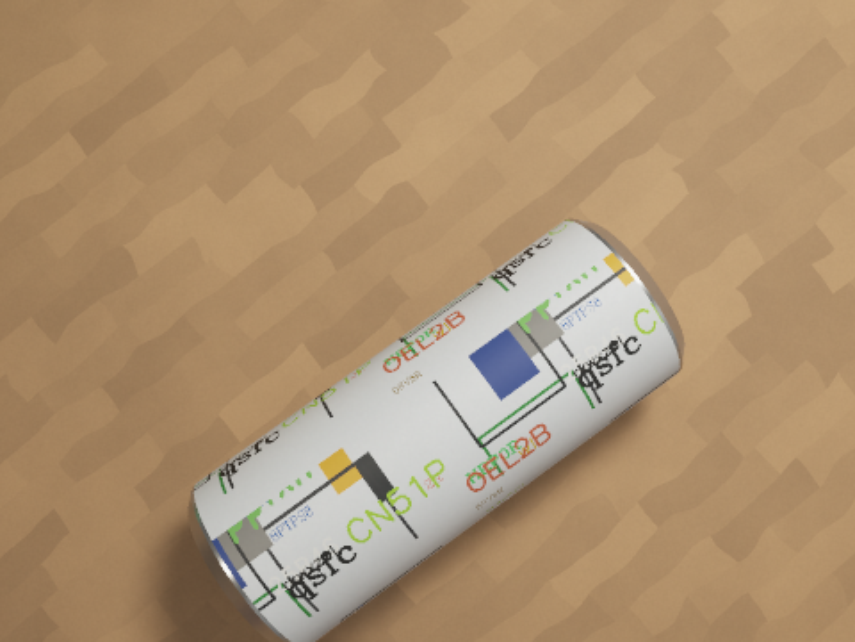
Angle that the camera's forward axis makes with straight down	8°
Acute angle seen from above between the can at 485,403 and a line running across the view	36°
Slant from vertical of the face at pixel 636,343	61°
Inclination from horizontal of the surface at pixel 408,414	14°
